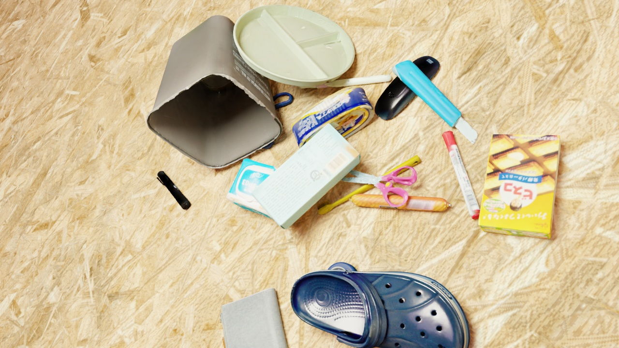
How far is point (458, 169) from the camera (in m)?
0.651
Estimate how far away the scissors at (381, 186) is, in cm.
70.8
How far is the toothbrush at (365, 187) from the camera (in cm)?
73.0
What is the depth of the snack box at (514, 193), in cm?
60.6
